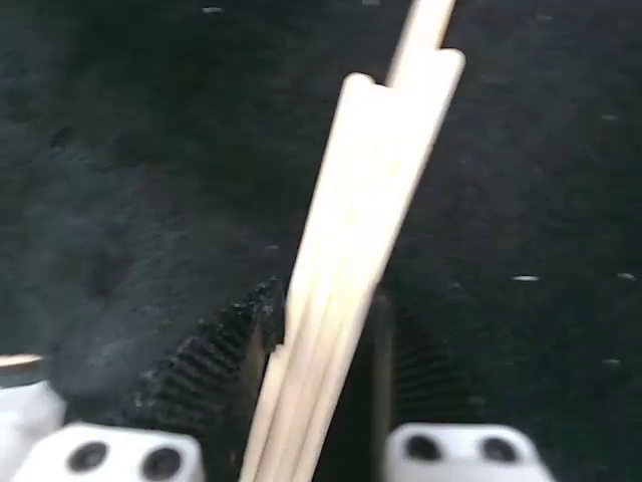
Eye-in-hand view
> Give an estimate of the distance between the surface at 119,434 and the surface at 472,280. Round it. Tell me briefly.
The surface at 119,434 and the surface at 472,280 are 8 cm apart.
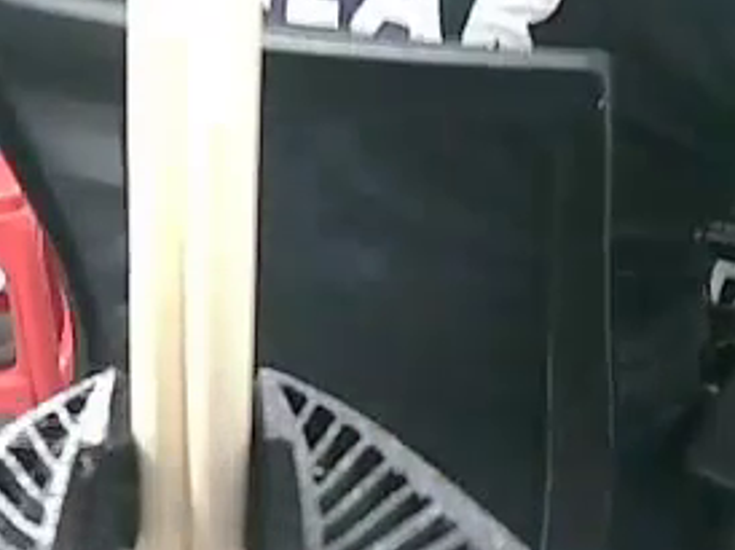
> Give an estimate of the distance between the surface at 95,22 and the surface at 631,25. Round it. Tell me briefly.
The surface at 95,22 and the surface at 631,25 are 27 cm apart.
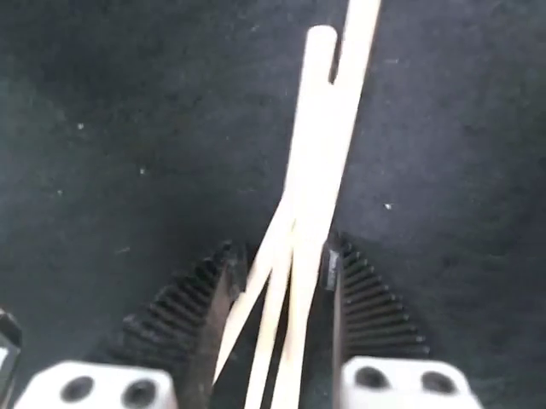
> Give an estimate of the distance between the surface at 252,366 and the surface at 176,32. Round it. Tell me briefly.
The surface at 252,366 and the surface at 176,32 are 11 cm apart.
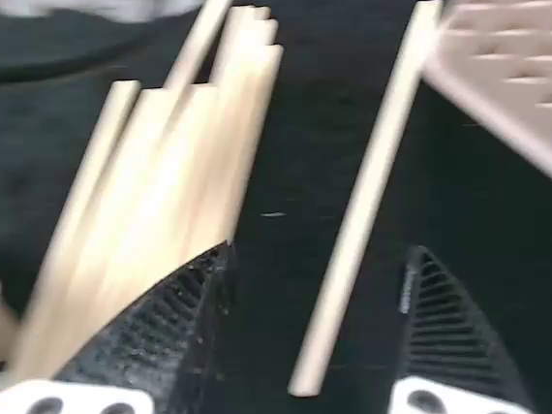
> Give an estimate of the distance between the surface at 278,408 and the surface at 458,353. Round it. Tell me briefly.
The surface at 278,408 and the surface at 458,353 are 10 cm apart.
